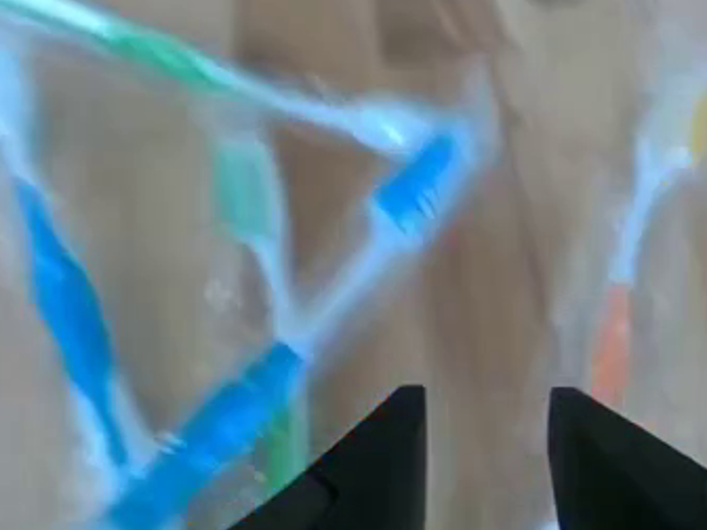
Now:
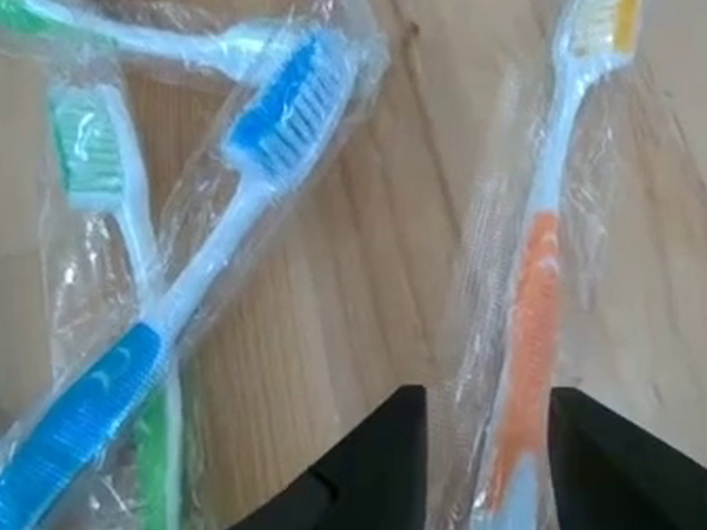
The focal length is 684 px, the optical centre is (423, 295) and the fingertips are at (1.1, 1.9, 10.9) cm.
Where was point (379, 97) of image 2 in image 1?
[488, 176]
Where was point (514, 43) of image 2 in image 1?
[601, 139]
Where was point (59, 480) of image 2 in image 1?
[205, 468]
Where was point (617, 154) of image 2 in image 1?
[682, 245]
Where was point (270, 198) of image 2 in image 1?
[401, 253]
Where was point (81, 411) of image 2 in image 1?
[227, 412]
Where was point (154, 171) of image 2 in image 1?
[297, 217]
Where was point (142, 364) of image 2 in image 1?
[280, 377]
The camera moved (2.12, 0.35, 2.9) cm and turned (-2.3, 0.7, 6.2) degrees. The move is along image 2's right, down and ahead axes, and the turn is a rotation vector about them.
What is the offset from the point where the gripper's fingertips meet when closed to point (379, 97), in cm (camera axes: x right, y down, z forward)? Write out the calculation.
Match in image 1: (488, 176)
Lens distortion: small
Without the rotation = (488, 176) rotated by (2.3, -0.7, -6.2) degrees = (465, 142)
Shift in x = 465 - 379 = 86 px
Pixels from centre = 465 - 423 = 42 px
Depth = (focal length * move right - pixels from centre * move ahead) / shift = (684 * 2.12 - 42 * 2.9) / 86 = (1450.08 - 121.8) / 86 = 1328.28 / 86 = 15.4 cm
Right of the camera = (x - centre x) * depth / focal length = (379 - 423) * 15.4 / 684 = -1.0 cm
Down from the camera = (y - centre y) * depth / focal length = (97 - 295) * 15.4 / 684 = -4.5 cm
From the fingertips = (right, down, depth) - fingertips = (-1.0, -4.5, 15.4) - (1.1, 1.9, 10.9) = (-2.1, -6.4, 4.5) cm
Would closing now pinch that exact spot? no
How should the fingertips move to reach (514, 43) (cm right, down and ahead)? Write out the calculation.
Match in image 1: (601, 139)
Lens distortion: small
Without the rotation = (601, 139) rotated by (2.3, -0.7, -6.2) degrees = (574, 92)
Shift in x = 574 - 514 = 60 px
Pixels from centre = 574 - 423 = 151 px
Depth = (focal length * move right - pixels from centre * move ahead) / shift = (684 * 2.12 - 151 * 2.9) / 60 = (1450.08 - 437.9) / 60 = 1012.18 / 60 = 16.9 cm
Right of the camera = (x - centre x) * depth / focal length = (514 - 423) * 16.9 / 684 = 2.2 cm
Down from the camera = (y - centre y) * depth / focal length = (43 - 295) * 16.9 / 684 = -6.2 cm
From the fingertips = (right, down, depth) - fingertips = (2.2, -6.2, 16.9) - (1.1, 1.9, 10.9) = (1.1, -8.1, 6.0) cm
Would closing now pinch that exact spot? no
